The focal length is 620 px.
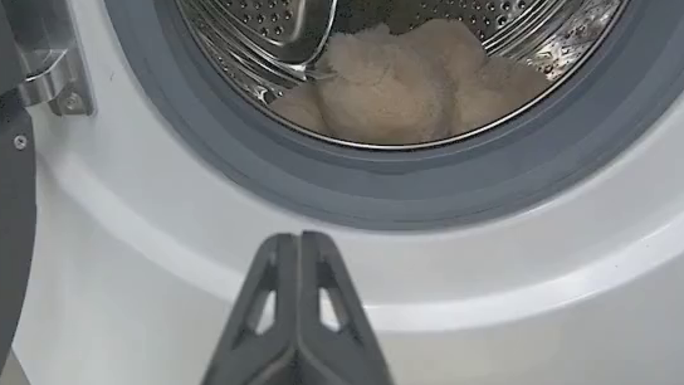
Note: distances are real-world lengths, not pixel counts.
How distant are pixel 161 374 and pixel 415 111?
1.035 feet

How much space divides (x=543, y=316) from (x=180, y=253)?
0.864 ft

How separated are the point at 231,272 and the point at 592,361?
0.282 m

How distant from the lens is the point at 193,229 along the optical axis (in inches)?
16.86

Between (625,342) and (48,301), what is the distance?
0.430 m

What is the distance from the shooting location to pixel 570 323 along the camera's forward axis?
444 millimetres

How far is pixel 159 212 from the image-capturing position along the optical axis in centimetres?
41.9

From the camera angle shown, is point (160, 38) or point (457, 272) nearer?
point (160, 38)

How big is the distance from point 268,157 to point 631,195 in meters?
0.239

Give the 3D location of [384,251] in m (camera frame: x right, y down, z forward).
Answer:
(0.028, 0.042, 0.436)

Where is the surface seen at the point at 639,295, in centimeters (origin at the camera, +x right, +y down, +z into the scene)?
(20.3, 7.1, 42.6)

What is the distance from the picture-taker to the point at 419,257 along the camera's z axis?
17.22 inches

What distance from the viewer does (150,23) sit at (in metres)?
0.342

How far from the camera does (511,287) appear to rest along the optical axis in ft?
1.470

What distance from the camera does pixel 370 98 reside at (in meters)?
0.552

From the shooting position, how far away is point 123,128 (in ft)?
1.257

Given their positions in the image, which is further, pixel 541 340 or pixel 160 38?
pixel 541 340

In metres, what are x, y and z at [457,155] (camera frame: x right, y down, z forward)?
(0.083, -0.027, 0.459)

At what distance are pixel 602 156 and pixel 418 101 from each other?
207mm

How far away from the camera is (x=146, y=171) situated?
402mm
